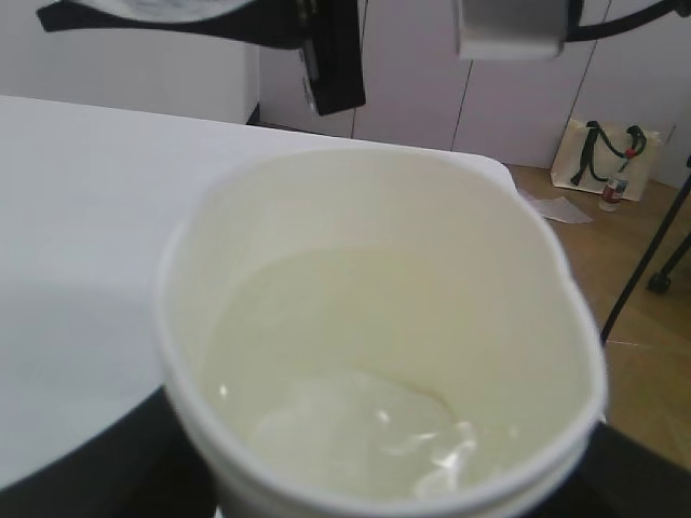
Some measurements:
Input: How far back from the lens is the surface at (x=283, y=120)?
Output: Roughly 2.09 metres
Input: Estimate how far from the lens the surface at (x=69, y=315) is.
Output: Roughly 0.28 metres
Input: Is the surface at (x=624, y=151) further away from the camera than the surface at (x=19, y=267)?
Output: Yes
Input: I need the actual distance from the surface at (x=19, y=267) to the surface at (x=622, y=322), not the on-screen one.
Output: Roughly 1.48 metres
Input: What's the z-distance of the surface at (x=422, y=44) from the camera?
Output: Roughly 1.92 metres
